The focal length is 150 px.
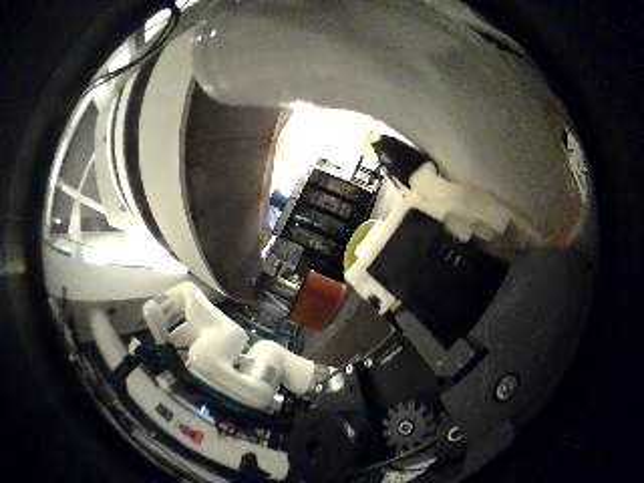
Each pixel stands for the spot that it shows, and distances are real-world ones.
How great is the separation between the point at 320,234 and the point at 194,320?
3.49m

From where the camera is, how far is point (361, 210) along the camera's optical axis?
3667 millimetres

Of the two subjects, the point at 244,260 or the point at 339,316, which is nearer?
the point at 339,316

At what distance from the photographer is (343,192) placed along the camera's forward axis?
3653mm

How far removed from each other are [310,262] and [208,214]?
2590mm

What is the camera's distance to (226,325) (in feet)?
0.97

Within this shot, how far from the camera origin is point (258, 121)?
177.9 cm

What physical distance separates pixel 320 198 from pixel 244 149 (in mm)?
2135

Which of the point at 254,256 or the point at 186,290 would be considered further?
the point at 254,256

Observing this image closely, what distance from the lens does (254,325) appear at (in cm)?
431.4

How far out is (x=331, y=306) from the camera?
2.70 m

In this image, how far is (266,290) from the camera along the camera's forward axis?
5.24 metres

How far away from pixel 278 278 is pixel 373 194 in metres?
4.10

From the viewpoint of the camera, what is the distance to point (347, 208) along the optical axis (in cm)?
367.9

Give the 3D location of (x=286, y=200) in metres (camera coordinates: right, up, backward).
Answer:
(-0.878, 0.980, -3.888)

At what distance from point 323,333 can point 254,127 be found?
3858mm

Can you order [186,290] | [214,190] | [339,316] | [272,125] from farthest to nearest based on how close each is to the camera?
[339,316] → [272,125] → [214,190] → [186,290]

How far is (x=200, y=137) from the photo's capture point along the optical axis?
1.09 metres

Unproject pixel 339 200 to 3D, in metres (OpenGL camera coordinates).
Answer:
(0.456, 0.917, -3.666)

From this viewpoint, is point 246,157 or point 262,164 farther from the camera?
point 262,164

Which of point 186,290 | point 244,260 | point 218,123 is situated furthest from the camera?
point 244,260

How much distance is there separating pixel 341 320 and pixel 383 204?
2.40 m

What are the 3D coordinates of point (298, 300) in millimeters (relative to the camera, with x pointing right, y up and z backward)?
(-400, -1173, -2707)
